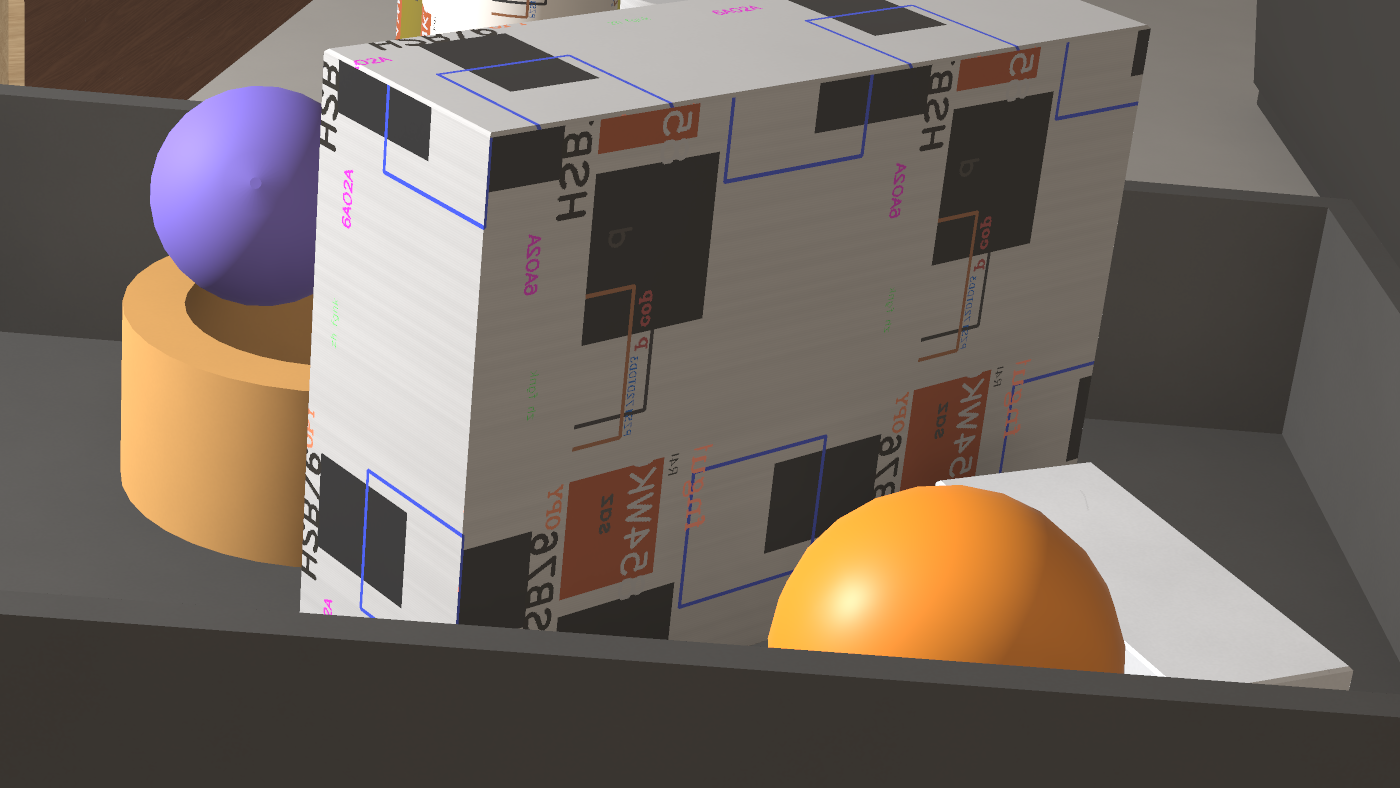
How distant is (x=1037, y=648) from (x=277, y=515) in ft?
0.691

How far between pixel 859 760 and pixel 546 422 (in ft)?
0.379

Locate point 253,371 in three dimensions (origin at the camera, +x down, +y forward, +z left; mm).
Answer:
(-5, 663, 109)

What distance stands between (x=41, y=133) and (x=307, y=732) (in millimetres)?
310

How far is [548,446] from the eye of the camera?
59.0 cm

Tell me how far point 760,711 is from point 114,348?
337mm

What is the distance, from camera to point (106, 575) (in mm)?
662

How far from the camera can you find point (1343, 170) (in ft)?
3.229

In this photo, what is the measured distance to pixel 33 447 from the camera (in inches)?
28.41

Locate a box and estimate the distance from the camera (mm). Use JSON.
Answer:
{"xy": [694, 295], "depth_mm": 602}

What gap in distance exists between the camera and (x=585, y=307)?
58.2cm

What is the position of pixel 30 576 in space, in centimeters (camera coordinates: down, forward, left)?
(4.4, 65.8, 16.2)

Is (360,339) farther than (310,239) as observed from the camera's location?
No

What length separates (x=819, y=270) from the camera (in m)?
0.626

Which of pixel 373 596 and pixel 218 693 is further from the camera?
pixel 373 596

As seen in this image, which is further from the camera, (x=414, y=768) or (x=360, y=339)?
(x=360, y=339)

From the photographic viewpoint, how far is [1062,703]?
1.672 ft

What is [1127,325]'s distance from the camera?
79.5cm
